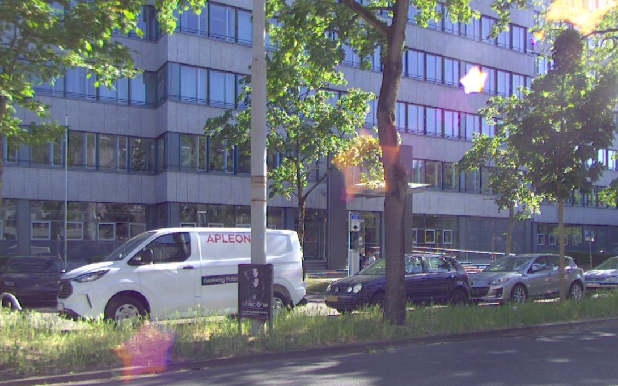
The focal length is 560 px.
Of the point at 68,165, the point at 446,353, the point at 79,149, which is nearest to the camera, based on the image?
the point at 446,353

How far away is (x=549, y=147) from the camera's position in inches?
548

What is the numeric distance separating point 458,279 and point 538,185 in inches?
123

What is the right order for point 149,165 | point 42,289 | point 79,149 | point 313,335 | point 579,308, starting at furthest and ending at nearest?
point 79,149 → point 149,165 → point 42,289 → point 579,308 → point 313,335

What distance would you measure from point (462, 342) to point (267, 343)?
11.7 ft

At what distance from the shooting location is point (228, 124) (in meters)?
24.7

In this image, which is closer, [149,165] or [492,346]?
[492,346]

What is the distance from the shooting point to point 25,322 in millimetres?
8647

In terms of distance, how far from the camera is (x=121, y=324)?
8.77 meters

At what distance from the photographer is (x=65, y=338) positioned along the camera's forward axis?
8291 millimetres

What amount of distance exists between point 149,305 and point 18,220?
73.4 ft

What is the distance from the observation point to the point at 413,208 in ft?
132

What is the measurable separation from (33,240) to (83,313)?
22882 millimetres

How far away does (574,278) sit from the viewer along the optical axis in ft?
56.6

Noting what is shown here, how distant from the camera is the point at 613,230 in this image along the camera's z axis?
59610mm

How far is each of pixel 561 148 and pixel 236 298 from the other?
10350mm

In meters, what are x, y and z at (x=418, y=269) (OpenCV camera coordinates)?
(2.65, 1.81, 13.66)

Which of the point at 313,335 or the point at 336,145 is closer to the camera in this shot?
the point at 313,335

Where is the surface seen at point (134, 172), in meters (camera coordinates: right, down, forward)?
(-10.11, -1.17, 32.03)

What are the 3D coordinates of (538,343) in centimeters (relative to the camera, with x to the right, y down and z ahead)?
(394, 248, 959)

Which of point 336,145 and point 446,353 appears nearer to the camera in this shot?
point 446,353

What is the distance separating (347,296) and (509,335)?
365 cm

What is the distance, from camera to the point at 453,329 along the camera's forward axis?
413 inches
